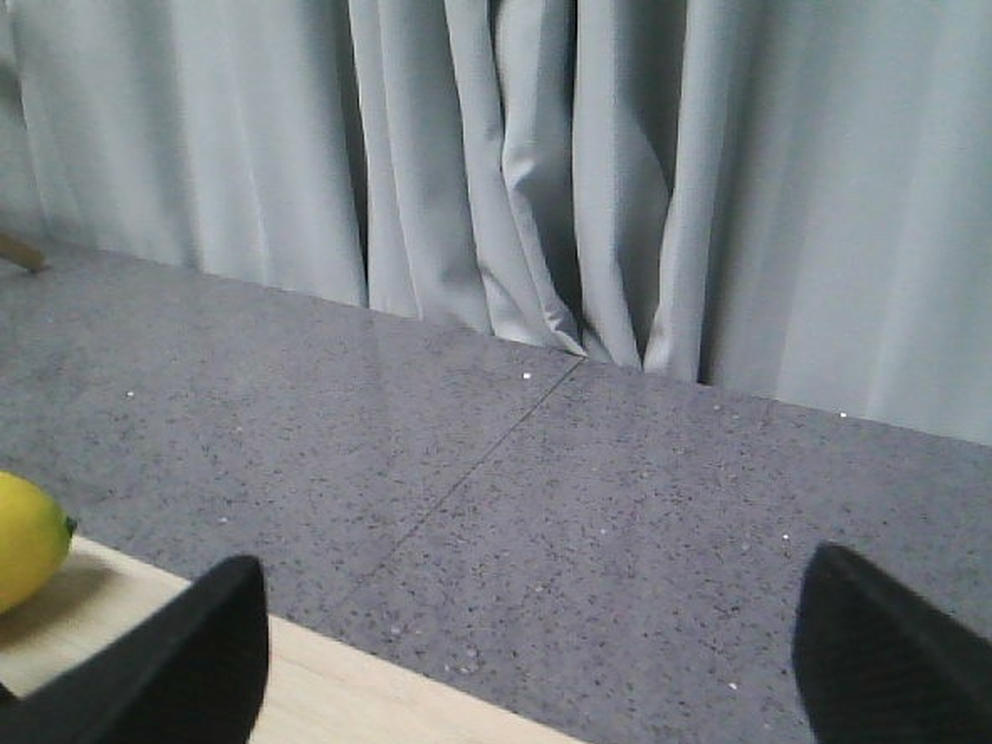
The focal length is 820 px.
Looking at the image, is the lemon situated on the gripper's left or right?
left
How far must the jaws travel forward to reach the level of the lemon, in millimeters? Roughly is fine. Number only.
194
